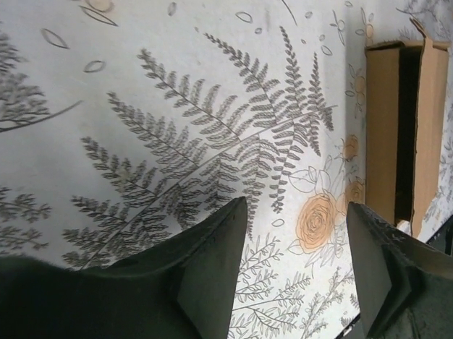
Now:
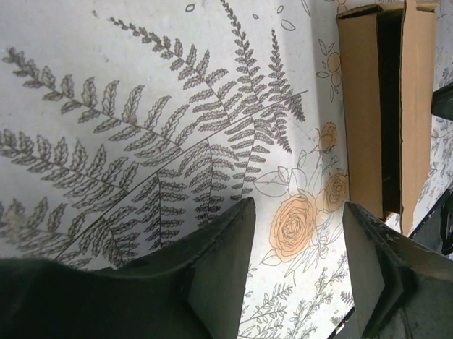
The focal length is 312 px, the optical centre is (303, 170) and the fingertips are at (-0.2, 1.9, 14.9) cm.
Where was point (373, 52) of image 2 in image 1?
[394, 78]
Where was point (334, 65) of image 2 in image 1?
[360, 87]
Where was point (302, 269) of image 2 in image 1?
[320, 263]
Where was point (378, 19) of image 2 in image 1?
[400, 52]
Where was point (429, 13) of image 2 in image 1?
[443, 51]
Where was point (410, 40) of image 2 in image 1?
[427, 71]
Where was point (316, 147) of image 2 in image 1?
[340, 155]
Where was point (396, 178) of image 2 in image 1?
[409, 185]
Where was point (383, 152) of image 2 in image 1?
[397, 164]
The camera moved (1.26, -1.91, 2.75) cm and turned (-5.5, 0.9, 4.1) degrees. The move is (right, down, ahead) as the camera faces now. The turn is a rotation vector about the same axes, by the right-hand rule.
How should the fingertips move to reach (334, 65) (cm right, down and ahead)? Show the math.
Same point in image 1: (360, 87)
Lens distortion: small
With the camera's turn undone = (360, 87) rotated by (5.5, -0.9, -4.1) degrees = (349, 50)
Shift in x = 349 − 334 = 15 px
Pixels from centre = 349 − 303 = 46 px
Depth = (focal length × move right − pixels from centre × move ahead) / shift = (312 × 1.26 − 46 × 2.75) / 15 = (393.12 − 126.5) / 15 = 266.62 / 15 = 17.8 cm
Right of the camera = (x − centre x) × depth / focal length = (334 − 303) × 17.8 / 312 = 1.8 cm
Down from the camera = (y − centre y) × depth / focal length = (65 − 170) × 17.8 / 312 = -6.0 cm
From the fingertips = (right, down, depth) − fingertips = (1.8, -6.0, 17.8) − (-0.2, 1.9, 14.9) = (2.0, -7.9, 2.9) cm
Would closing now pinch that exact spot? no
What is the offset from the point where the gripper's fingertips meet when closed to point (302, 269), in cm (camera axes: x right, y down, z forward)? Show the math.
Same point in image 1: (320, 263)
Lens distortion: small
With the camera's turn undone = (320, 263) rotated by (5.5, -0.9, -4.1) degrees = (320, 230)
Shift in y = 230 − 269 = -39 px
Pixels from centre = 230 − 170 = 60 px
Depth = (focal length × move down − pixels from centre × move ahead) / shift = (312 × (-1.91) − 60 × 2.75) / (-39) = (-595.92 − 165) / (-39) = -760.92 / (-39) = 19.5 cm
Right of the camera = (x − centre x) × depth / focal length = (302 − 303) × 19.5 / 312 = -0.1 cm
Down from the camera = (y − centre y) × depth / focal length = (269 − 170) × 19.5 / 312 = 6.2 cm
From the fingertips = (right, down, depth) − fingertips = (-0.1, 6.2, 19.5) − (-0.2, 1.9, 14.9) = (0.1, 4.3, 4.6) cm
Would closing now pinch that exact spot? no
